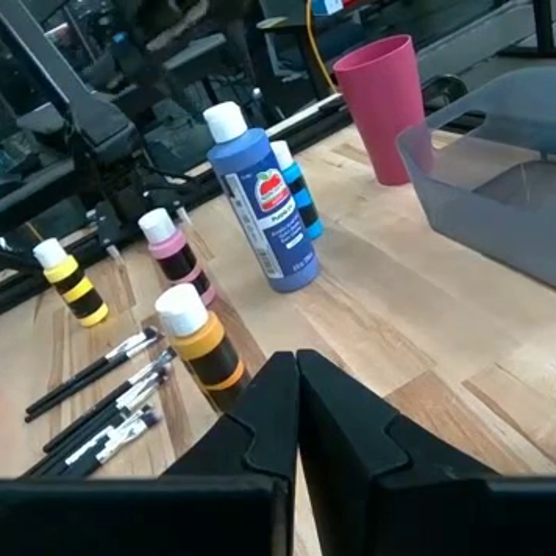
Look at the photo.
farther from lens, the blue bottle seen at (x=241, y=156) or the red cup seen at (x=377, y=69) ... red cup
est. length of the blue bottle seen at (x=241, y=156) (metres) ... 0.164
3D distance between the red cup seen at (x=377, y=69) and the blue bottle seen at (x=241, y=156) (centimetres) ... 17.4
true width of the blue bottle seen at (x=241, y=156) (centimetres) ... 4.7
